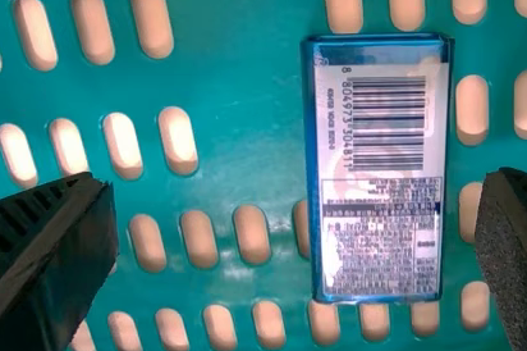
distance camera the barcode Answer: 140 millimeters
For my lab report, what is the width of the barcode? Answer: 20 millimeters
